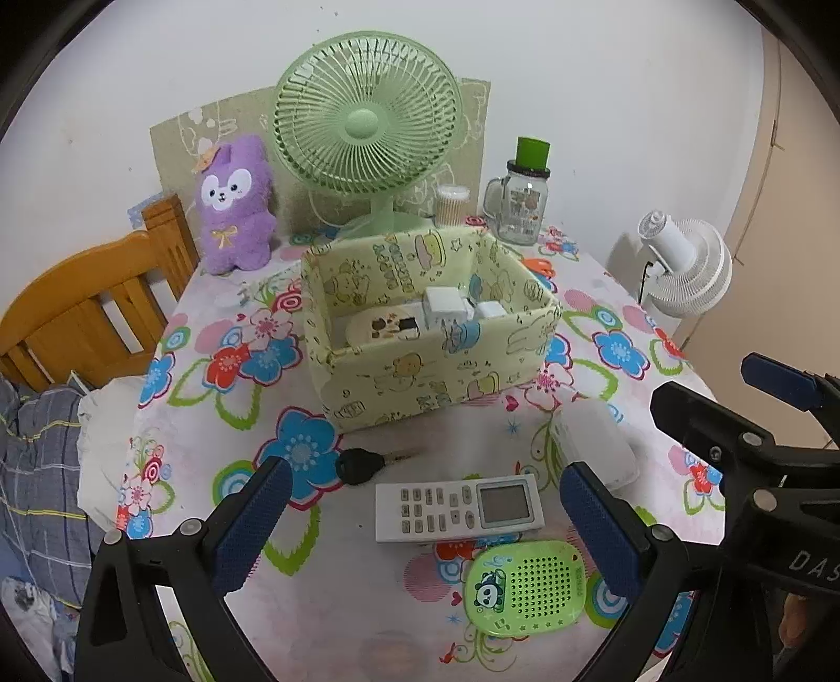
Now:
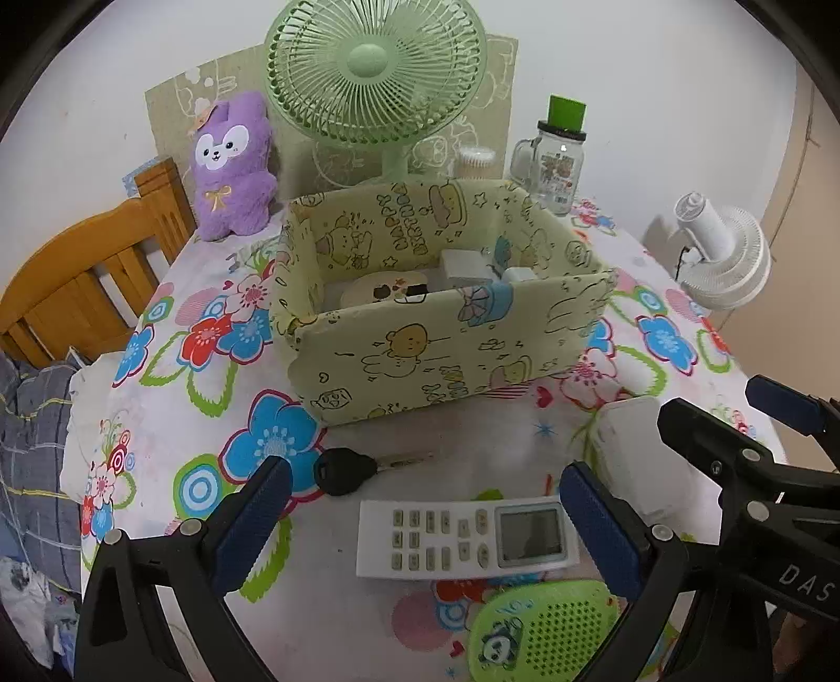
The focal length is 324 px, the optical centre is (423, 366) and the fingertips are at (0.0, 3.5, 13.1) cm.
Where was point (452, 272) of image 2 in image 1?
[435, 306]
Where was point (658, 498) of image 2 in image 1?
[606, 475]
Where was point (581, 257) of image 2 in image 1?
[535, 293]
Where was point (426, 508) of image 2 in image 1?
[424, 486]
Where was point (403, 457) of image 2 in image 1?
[404, 452]
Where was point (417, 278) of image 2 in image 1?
[406, 312]
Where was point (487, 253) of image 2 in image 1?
[463, 287]
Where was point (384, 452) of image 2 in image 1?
[389, 450]
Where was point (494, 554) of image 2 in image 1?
[478, 518]
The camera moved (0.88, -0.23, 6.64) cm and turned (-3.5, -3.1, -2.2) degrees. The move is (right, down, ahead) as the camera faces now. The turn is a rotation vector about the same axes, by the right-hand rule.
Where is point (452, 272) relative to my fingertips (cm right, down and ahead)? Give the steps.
Same point in image 1: (435, 306)
Lens distortion: too large to triangulate
Depth by eye ≈ 26.4 cm
Right of the camera ≈ 2.4 cm
Down from the camera ≈ -8.0 cm
From the fingertips = (right, down, depth) - fingertips = (2.4, -8.0, 26.4) - (0.0, 3.5, 13.1) = (2.4, -11.5, 13.3) cm
Between the fingers? no
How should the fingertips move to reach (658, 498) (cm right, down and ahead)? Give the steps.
Same point in image 1: (606, 475)
Lens distortion: too large to triangulate
Depth by eye ≈ 14.8 cm
Right of the camera ≈ 14.4 cm
Down from the camera ≈ 8.1 cm
From the fingertips = (right, down, depth) - fingertips = (14.4, 8.1, 14.8) - (0.0, 3.5, 13.1) = (14.4, 4.6, 1.7) cm
Between the fingers? no
